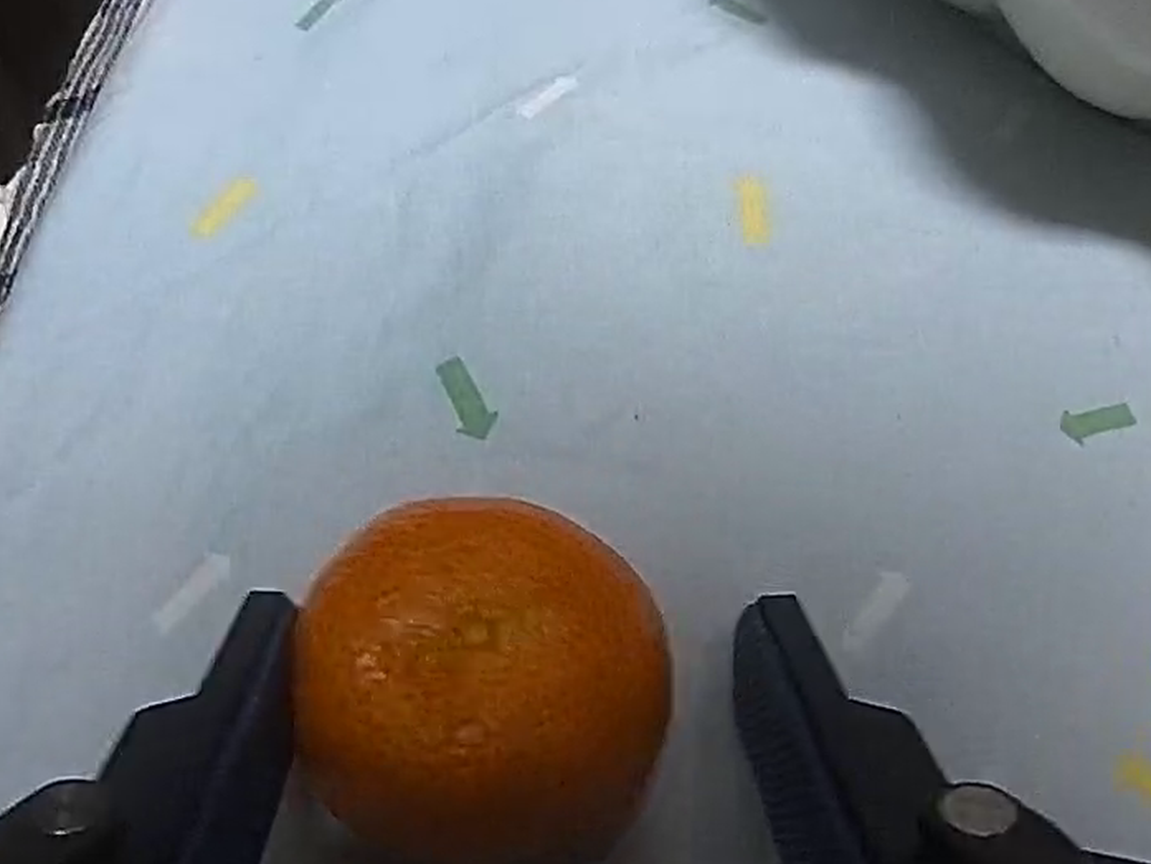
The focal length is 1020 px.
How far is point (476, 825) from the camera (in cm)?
9.3
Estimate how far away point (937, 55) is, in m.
0.199
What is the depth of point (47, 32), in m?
0.472
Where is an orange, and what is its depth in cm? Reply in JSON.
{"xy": [478, 686], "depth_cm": 9.6}
